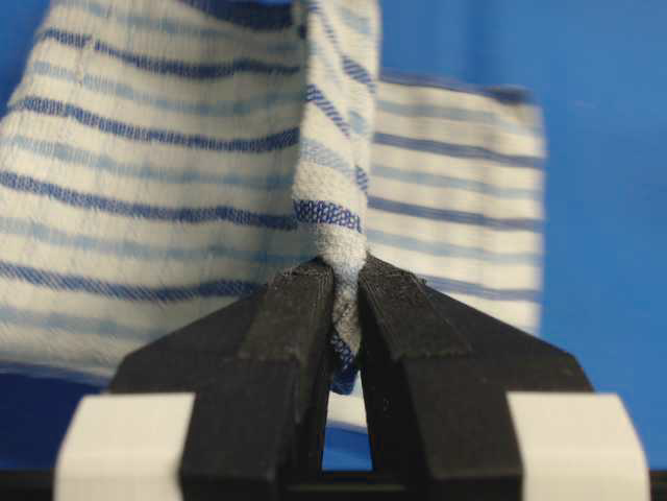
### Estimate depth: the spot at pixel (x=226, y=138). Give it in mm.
230 millimetres

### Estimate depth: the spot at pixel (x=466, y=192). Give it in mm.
245 millimetres

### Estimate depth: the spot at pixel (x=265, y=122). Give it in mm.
229 millimetres

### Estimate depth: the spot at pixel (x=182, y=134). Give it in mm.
231 millimetres

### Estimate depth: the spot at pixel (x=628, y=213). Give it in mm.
259 millimetres

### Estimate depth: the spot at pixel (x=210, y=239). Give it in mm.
215 millimetres

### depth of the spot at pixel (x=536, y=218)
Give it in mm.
248 millimetres

